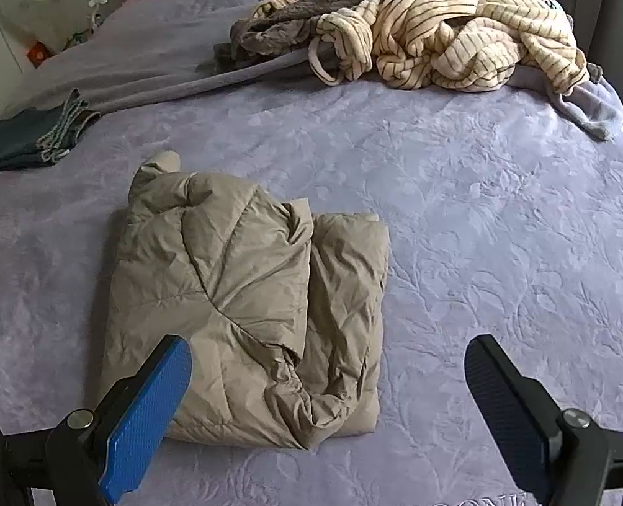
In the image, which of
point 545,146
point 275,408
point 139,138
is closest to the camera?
point 275,408

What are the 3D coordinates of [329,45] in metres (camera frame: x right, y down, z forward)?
(0.030, -0.394, 0.659)

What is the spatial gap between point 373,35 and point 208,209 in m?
0.464

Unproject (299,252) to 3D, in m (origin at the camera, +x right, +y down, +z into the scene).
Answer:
(-0.014, -0.001, 0.451)

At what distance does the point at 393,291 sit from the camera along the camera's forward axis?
454 millimetres

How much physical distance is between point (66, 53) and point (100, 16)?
18.01 inches

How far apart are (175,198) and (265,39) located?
0.393 meters

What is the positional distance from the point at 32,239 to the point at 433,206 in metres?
0.718

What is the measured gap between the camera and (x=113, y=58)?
925 mm

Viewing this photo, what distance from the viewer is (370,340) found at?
41.4 centimetres

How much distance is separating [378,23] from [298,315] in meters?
0.544

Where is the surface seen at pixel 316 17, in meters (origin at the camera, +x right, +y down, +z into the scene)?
(0.005, -0.443, 0.629)

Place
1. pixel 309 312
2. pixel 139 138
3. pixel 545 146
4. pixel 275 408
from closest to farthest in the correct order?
1. pixel 275 408
2. pixel 309 312
3. pixel 545 146
4. pixel 139 138

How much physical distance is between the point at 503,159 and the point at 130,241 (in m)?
0.564

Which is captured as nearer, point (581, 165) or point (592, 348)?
point (592, 348)

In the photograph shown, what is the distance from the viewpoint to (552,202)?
0.487 metres

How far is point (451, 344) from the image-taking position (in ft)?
1.331

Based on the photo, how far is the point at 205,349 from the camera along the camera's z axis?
0.373 m

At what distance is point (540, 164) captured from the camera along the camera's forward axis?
53.1 cm

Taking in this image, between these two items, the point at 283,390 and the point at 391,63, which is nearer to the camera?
the point at 283,390

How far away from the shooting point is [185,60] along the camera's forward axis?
2.802ft

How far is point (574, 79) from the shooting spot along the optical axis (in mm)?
564
